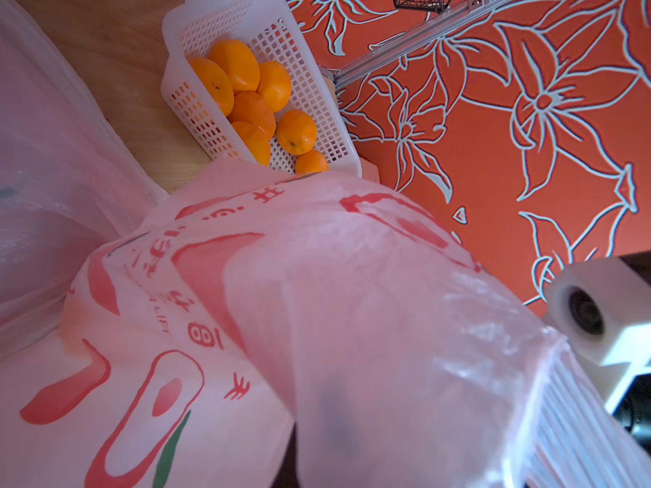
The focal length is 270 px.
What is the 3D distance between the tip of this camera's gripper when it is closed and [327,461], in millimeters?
32

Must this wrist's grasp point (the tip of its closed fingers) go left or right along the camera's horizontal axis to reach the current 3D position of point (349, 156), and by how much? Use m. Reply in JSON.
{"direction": "right", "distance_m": 0.050}

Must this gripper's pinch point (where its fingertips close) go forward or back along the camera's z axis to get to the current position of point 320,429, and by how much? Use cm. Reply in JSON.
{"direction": "back", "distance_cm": 2.4}

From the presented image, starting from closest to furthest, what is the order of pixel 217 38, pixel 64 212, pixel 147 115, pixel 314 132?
pixel 64 212
pixel 147 115
pixel 217 38
pixel 314 132

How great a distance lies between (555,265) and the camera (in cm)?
64.0

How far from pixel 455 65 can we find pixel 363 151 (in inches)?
11.87

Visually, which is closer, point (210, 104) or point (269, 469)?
point (269, 469)

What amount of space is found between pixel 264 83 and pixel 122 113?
20.7 centimetres

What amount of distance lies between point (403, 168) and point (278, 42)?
46.6 centimetres

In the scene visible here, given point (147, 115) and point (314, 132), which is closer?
point (147, 115)

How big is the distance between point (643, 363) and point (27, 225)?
411 millimetres

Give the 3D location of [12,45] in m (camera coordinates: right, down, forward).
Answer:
(-0.275, -0.163, 0.233)

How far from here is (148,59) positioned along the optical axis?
13.36 inches

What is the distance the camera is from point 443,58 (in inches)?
26.83

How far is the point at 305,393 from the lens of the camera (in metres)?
0.08

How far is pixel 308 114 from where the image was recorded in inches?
20.42

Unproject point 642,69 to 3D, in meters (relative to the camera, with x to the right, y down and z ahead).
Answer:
(0.602, -0.311, 0.514)

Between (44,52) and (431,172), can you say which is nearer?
(44,52)

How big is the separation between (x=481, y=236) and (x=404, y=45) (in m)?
0.51

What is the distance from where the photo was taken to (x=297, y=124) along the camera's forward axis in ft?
1.60

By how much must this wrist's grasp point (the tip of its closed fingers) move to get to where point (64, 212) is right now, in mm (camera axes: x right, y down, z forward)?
(-229, -74, 141)

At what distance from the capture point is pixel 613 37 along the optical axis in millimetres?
526

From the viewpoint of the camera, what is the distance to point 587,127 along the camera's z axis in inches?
22.39

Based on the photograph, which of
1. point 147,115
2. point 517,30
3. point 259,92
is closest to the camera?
point 147,115

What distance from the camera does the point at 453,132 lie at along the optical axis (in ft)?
2.30

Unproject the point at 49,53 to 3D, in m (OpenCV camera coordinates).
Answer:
(-0.263, -0.170, 0.253)

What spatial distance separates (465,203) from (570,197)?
8.14 inches
